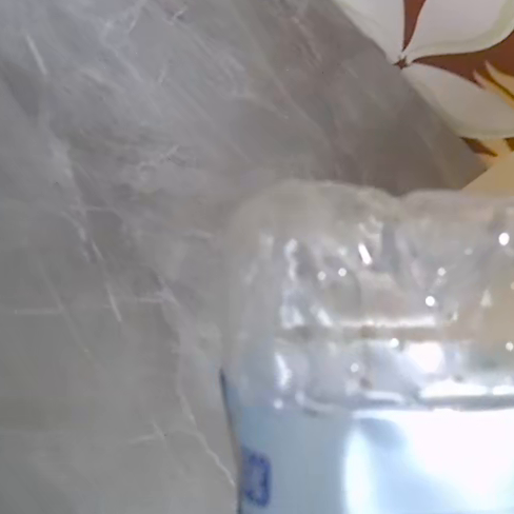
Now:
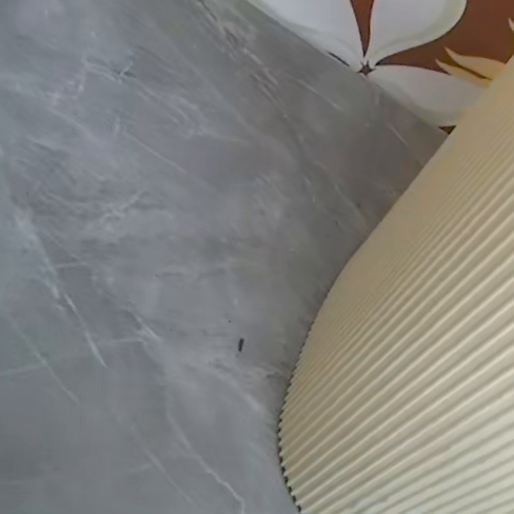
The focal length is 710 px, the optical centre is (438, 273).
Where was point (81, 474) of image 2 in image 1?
[85, 435]
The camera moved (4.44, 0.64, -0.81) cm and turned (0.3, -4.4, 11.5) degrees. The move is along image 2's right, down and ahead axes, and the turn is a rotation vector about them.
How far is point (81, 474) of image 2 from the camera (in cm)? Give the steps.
Match in image 1: (85, 435)
Lens distortion: small, but non-square pixels can throw off triangulation
Depth by eye: about 28.1 cm
